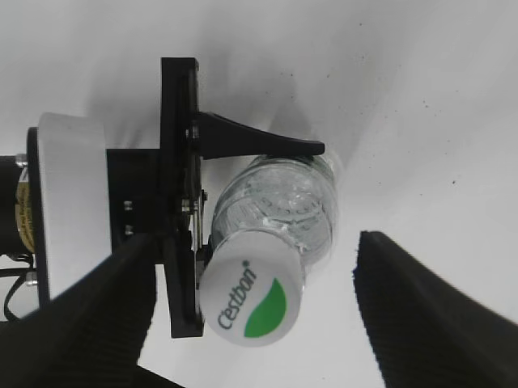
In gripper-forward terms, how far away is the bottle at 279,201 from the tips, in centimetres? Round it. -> Around 5 centimetres.
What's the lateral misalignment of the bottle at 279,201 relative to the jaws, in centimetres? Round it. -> 1 centimetre to the right.
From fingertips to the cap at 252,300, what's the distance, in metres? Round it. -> Around 0.01 metres.
